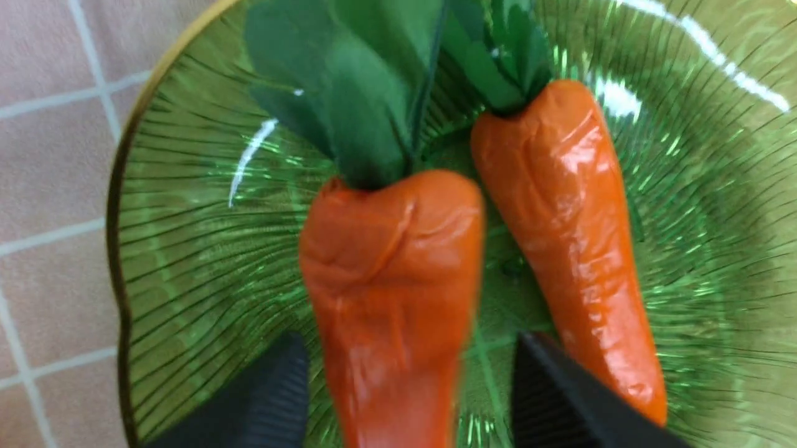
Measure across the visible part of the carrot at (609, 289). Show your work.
Real size ≈ 12.3 cm
Edge pixels: (525, 109), (666, 412)
Size in the image = √((666 − 525)² + (412 − 109)²) = 334 px
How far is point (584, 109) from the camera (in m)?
0.18
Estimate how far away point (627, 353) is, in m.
0.19
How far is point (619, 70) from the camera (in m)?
0.22
